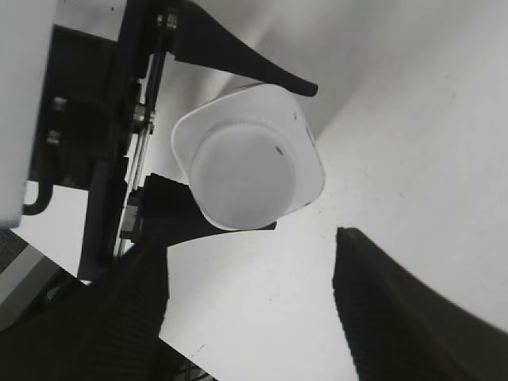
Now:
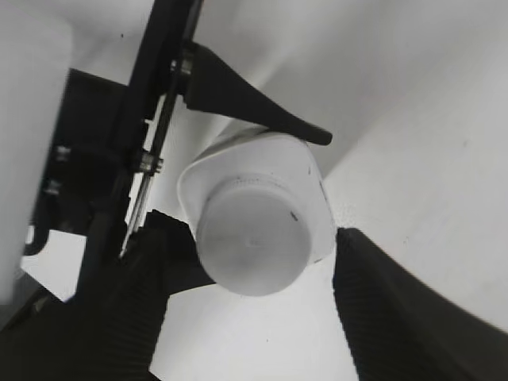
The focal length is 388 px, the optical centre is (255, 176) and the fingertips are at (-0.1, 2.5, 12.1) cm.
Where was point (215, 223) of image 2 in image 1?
[207, 161]
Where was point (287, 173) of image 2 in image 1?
[275, 118]
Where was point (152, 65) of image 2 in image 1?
[139, 18]
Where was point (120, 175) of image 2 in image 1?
[115, 126]
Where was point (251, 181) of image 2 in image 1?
[240, 123]
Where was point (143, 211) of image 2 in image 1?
[141, 169]
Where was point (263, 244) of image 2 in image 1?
[252, 178]
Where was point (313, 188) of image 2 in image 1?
[299, 132]
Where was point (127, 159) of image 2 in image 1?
[120, 112]
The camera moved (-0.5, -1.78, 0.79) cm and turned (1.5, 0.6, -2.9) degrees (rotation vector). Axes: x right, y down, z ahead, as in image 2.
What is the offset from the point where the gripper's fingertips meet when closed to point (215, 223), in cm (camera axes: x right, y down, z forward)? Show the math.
Same point in image 1: (207, 161)
Lens distortion: small
With the camera's turn undone = (207, 161) rotated by (-1.5, -0.6, 2.9) degrees = (203, 169)
Parallax in y = 169 − 223 = -54 px
Pixels from centre = 169 − 176 = -7 px
Depth = (focal length × move down − pixels from centre × move ahead) ÷ parallax = (388 × (-1.78) − (-7) × 0.79) ÷ (-54) = (-690.64 − (-5.53)) ÷ (-54) = -685.11 ÷ (-54) = 12.7 cm
Right of the camera = (x − centre x) × depth ÷ focal length = (215 − 255) × 12.7 ÷ 388 = -1.3 cm
Down from the camera = (y − centre y) × depth ÷ focal length = (223 − 176) × 12.7 ÷ 388 = 1.5 cm
Offset = (right, down, depth) − fingertips = (-1.3, 1.5, 12.7) − (-0.1, 2.5, 12.1) = (-1.2, -1.0, 0.6) cm
Would closing now pinch that exact spot? maybe
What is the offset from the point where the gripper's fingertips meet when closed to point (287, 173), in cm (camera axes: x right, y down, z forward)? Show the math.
Same point in image 1: (275, 118)
Lens distortion: small
With the camera's turn undone = (275, 118) rotated by (-1.5, -0.6, 2.9) degrees = (274, 129)
Parallax in y = 129 − 173 = -44 px
Pixels from centre = 129 − 176 = -47 px
Depth = (focal length × move down − pixels from centre × move ahead) ÷ parallax = (388 × (-1.78) − (-47) × 0.79) ÷ (-44) = (-690.64 − (-37.13)) ÷ (-44) = -653.51 ÷ (-44) = 14.9 cm
Right of the camera = (x − centre x) × depth ÷ focal length = (287 − 255) × 14.9 ÷ 388 = 1.2 cm
Down from the camera = (y − centre y) × depth ÷ focal length = (173 − 176) × 14.9 ÷ 388 = -0.1 cm
Offset = (right, down, depth) − fingertips = (1.2, -0.1, 14.9) − (-0.1, 2.5, 12.1) = (1.3, -2.6, 2.8) cm
Would closing now pinch that exact spot? no
